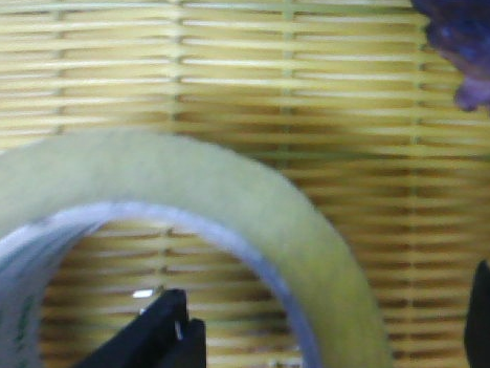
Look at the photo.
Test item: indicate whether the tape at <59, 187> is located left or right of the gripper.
left
